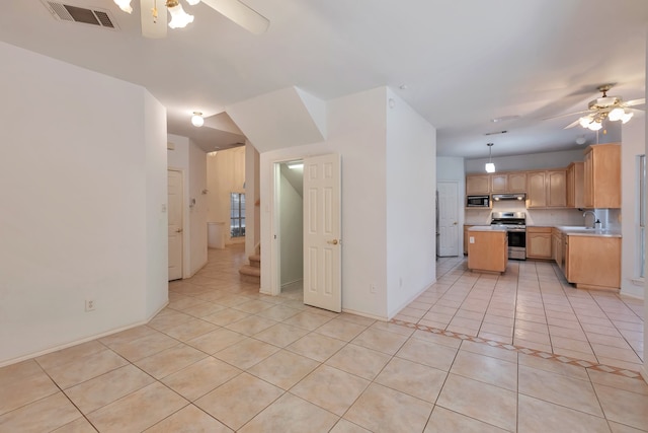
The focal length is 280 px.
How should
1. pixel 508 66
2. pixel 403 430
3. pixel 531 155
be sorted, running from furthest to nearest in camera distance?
1. pixel 531 155
2. pixel 508 66
3. pixel 403 430

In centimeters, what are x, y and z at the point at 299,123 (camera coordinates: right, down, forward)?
(-34, -128, 390)

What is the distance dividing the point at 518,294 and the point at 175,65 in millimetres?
5657

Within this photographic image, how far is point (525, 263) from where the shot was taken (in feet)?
23.3

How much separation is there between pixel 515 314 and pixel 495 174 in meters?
5.45

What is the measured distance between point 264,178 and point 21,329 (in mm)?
3219

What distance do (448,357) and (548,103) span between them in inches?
151

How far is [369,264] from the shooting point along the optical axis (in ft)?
11.9

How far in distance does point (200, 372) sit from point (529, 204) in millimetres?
8446

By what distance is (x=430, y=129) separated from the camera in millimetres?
5055

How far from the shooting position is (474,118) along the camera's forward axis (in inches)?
186

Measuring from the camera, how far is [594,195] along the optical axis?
4.97 m

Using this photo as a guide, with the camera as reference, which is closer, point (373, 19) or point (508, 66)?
point (373, 19)

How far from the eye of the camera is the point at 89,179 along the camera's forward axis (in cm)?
309

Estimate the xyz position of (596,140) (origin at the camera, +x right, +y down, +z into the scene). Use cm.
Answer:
(563, -157, 587)

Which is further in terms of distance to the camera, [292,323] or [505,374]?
[292,323]

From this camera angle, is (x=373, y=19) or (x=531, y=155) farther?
(x=531, y=155)

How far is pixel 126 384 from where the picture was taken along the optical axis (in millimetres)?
2268

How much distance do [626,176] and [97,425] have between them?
7.02 meters

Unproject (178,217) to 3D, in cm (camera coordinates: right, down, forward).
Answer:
(-287, 2, 562)

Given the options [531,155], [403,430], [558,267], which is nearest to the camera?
[403,430]

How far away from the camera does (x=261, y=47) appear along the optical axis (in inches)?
103

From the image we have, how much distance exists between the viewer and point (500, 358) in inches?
103
